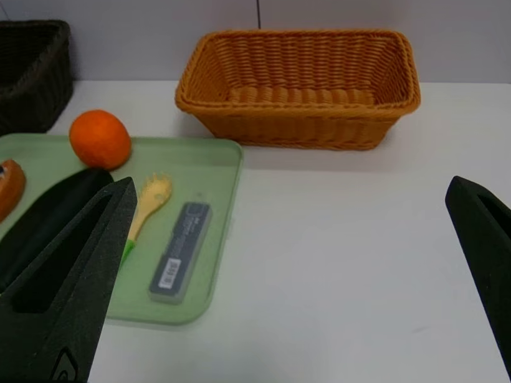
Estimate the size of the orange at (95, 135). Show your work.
Physical size: about 7.7 cm
Opposite edges: (77, 117), (123, 163)
Size in the image = sqrt((123 - 77)^2 + (163 - 117)^2) = 65 px
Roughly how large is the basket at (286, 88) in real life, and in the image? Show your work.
Physical size: about 28.5 cm
Opposite edges: (177, 89), (419, 89)
Size in the image = 419 - 177 = 242 px
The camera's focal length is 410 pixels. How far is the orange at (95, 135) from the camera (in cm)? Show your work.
Depth = focal length * physical size / size in the image = 410 * 7.7 / 65 = 48.6 cm
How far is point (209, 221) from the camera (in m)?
0.46
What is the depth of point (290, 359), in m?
0.36
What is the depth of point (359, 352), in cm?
36.0
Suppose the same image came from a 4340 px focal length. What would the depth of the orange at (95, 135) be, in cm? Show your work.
Depth = focal length * physical size / size in the image = 4340 * 7.7 / 65 = 514.1 cm
